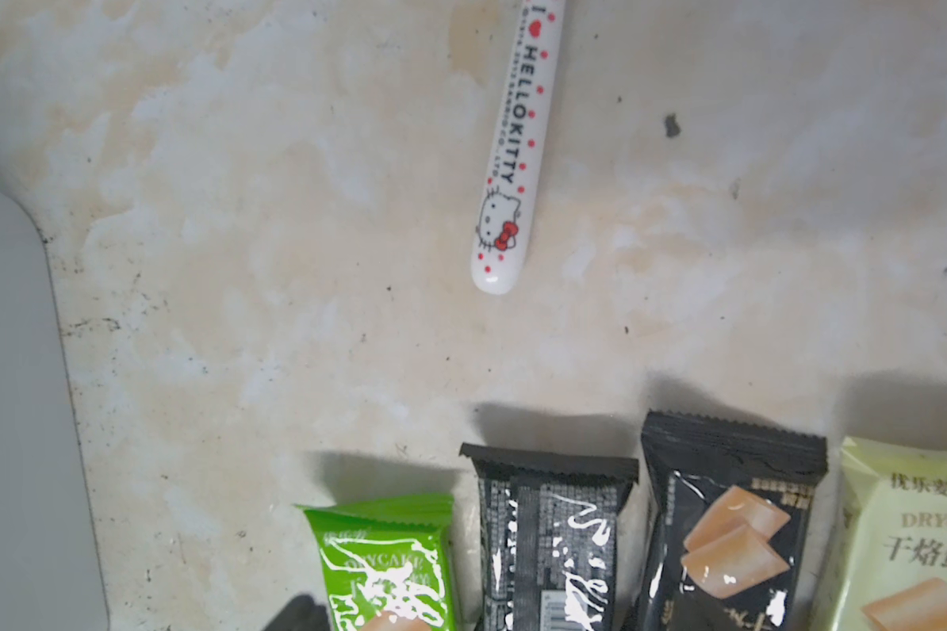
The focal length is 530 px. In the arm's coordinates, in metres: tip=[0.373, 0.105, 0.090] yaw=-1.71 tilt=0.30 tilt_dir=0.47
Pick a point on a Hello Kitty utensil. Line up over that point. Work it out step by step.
Hello Kitty utensil: at (506, 216)
Spot straight below the gripper: (549, 403)
Gap right in the image: about -0.011 m
Gap up in the image: about 0.056 m
Image right, in the arm's axes = (cos(yaw), sin(yaw)) = (cos(-1.71), sin(-1.71)) = (-0.139, -0.990)
Image up, in the arm's axes = (-sin(yaw), cos(yaw)) = (0.990, -0.139)
Move = gap right * image right + gap up * image up = -0.011 * (-0.139, -0.990) + 0.056 * (0.990, -0.139) = (0.057, 0.003) m
Goal = tip + move = (0.373, 0.105) + (0.057, 0.003) = (0.430, 0.108) m
Distance to move = sqrt(0.057^2 + 0.003^2) = 0.057 m
Lined up before the move (within 0.02 m)? 0.057 >= 0.02, so no
